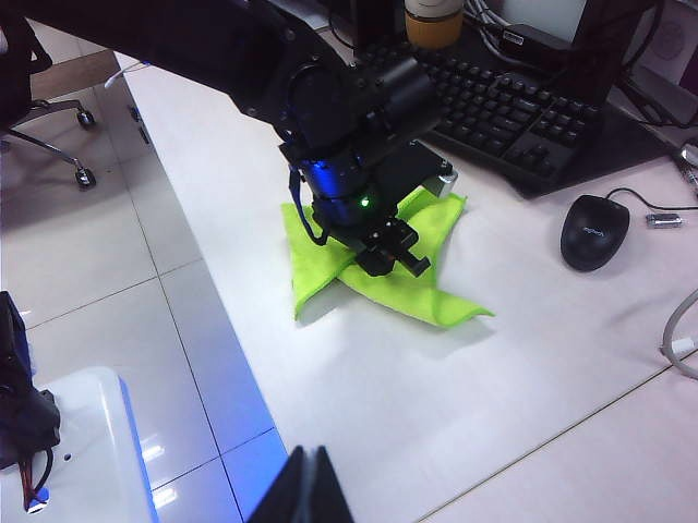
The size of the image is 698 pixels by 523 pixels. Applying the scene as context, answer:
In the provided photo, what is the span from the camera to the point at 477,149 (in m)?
0.615

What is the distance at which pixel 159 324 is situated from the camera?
1.545 metres

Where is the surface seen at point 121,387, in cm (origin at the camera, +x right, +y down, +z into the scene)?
(-21.0, 11.4, 44.7)

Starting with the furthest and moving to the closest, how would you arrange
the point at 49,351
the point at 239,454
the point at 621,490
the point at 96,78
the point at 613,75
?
the point at 96,78 > the point at 49,351 > the point at 239,454 > the point at 613,75 > the point at 621,490

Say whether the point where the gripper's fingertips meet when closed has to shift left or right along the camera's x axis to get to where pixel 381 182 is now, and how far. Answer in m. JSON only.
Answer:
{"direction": "right", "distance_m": 0.031}

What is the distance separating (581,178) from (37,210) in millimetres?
1979

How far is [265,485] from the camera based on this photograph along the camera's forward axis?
1.222 meters

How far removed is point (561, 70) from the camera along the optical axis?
2.160 feet

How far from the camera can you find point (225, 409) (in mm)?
1355

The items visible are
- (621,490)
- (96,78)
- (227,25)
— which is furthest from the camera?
(96,78)

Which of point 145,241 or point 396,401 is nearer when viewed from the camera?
point 396,401

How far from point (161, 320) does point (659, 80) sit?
141.5 centimetres

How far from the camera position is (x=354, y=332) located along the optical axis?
499 millimetres

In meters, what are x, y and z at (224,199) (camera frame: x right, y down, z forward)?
(-0.167, -0.076, 0.630)

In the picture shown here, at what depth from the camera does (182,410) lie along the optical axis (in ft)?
4.465

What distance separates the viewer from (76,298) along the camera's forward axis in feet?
5.341

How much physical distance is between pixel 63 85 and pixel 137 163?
0.819 meters

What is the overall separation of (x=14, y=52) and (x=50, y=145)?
0.647 metres

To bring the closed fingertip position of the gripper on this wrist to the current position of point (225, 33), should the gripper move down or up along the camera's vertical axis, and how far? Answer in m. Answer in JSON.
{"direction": "up", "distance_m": 0.161}

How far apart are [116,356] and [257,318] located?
1.164 m

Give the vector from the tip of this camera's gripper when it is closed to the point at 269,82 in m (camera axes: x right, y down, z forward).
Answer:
(-0.043, -0.145, 0.207)

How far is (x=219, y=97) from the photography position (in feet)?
2.546

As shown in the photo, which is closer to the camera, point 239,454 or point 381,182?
point 381,182

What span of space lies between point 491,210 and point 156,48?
0.432 meters

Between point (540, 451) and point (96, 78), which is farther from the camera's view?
point (96, 78)

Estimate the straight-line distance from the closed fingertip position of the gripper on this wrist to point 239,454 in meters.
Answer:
1.297

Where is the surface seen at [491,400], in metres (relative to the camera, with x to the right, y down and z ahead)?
(0.122, 0.126, 0.447)
